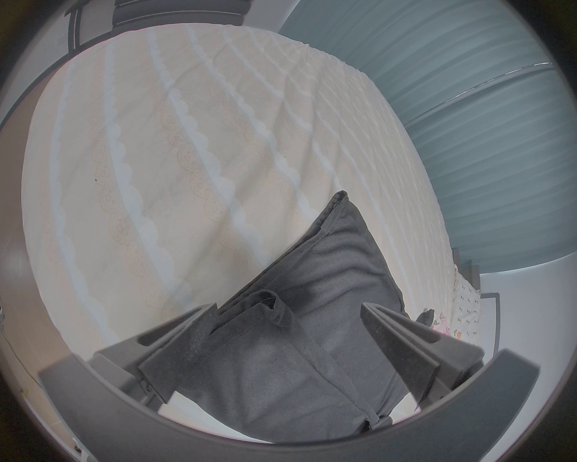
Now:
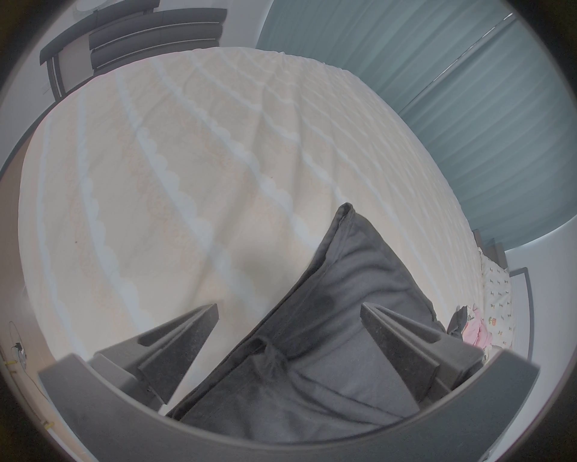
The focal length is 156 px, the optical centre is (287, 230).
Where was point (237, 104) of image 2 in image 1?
[262, 87]
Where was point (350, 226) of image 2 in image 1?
[343, 210]
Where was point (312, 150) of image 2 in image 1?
[320, 141]
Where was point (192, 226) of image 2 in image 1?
[216, 182]
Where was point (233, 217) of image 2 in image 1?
[251, 181]
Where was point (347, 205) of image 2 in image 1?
[342, 192]
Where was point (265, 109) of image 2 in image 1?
[286, 96]
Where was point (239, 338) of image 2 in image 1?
[243, 283]
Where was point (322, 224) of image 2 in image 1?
[320, 203]
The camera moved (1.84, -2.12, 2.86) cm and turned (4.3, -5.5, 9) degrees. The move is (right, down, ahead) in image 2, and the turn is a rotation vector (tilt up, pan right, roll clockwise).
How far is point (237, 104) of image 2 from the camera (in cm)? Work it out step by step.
In image 1: (262, 87)
Lens distortion: too large to triangulate
Depth ≈ 18.2 cm
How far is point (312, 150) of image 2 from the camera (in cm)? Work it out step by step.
In image 1: (320, 141)
Lens distortion: too large to triangulate
Depth ≈ 19.8 cm
